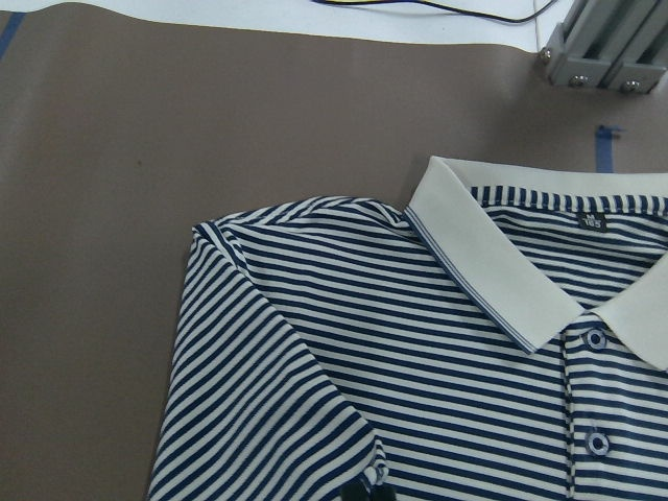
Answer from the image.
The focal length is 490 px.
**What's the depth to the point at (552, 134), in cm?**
Depth: 30.3 cm.

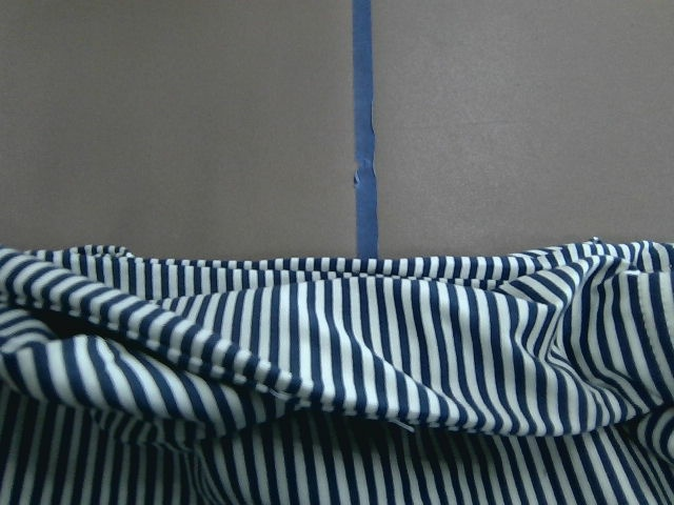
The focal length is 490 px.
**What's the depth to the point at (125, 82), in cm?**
Depth: 23.8 cm.

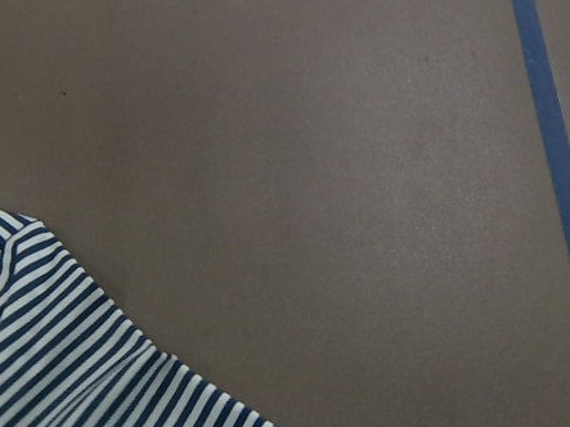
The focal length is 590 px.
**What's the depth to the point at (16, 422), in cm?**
Depth: 21.7 cm.

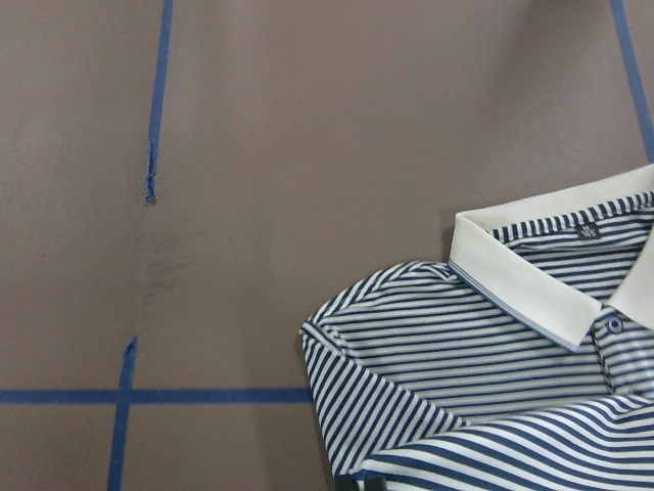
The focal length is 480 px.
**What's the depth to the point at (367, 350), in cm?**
Depth: 33.4 cm.

